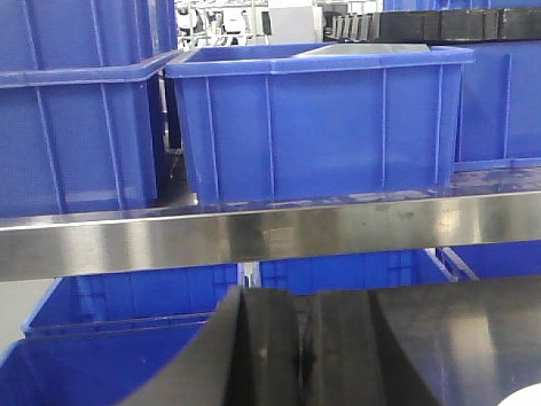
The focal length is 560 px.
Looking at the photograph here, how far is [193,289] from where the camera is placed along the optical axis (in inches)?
57.25

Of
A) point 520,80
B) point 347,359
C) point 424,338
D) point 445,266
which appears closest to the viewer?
point 347,359

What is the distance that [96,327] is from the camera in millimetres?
1103

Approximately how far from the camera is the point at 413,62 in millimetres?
633

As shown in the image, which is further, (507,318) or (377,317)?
(507,318)

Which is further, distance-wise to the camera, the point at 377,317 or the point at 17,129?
the point at 17,129

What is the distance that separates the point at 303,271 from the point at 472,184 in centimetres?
76.3

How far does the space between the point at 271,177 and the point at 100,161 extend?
193 mm

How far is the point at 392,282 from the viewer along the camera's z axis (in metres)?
1.489

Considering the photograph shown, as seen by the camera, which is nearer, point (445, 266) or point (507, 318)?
point (507, 318)

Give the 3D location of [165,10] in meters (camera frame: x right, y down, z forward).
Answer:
(-0.145, -0.266, 0.791)

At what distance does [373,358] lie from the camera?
0.090 metres

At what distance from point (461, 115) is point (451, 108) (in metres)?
0.109

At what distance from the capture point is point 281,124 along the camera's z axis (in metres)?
0.653

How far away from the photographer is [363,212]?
0.623m

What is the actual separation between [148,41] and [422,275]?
3.173ft

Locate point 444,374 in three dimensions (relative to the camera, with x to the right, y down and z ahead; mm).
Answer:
(152, 150, 494)

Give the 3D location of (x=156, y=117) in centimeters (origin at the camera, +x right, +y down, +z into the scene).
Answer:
(-14.2, -10.6, 70.9)

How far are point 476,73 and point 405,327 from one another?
373 mm

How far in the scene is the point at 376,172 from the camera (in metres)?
0.676

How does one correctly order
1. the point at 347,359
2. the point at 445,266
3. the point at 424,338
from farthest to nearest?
the point at 445,266 → the point at 424,338 → the point at 347,359

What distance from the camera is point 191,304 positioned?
146.3cm

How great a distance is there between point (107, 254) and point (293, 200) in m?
0.217
